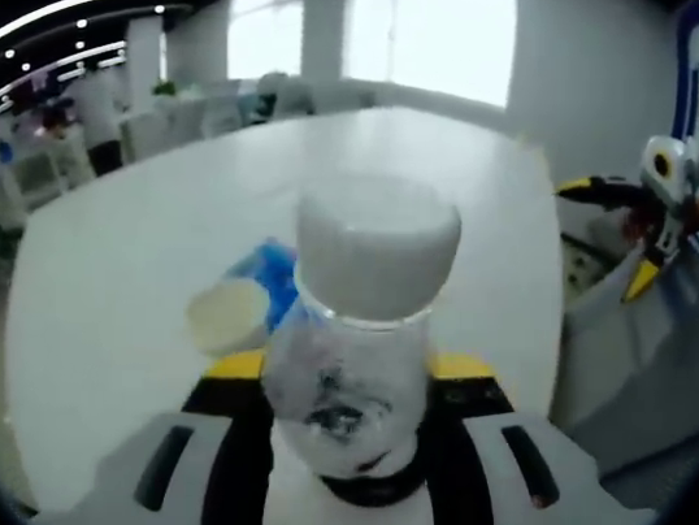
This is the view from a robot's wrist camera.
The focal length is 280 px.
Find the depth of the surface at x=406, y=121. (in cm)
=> Maybe 134 cm.
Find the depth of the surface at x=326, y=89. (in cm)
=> Maybe 141 cm.
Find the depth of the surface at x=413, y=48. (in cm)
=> Maybe 197 cm.
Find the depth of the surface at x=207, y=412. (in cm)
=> Maybe 7 cm.
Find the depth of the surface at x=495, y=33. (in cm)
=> Maybe 147 cm.
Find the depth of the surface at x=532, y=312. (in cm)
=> Maybe 32 cm.
